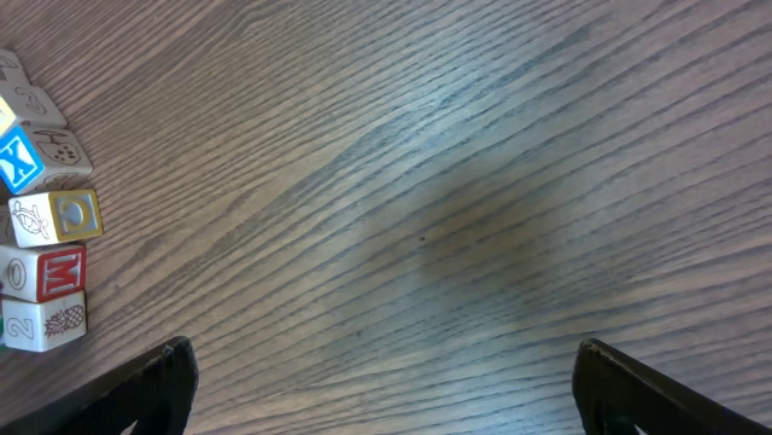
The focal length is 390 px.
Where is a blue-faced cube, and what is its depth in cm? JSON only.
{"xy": [44, 158], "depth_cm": 22.0}
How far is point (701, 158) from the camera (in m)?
0.175
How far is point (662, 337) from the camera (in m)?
0.187
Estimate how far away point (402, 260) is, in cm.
21.1
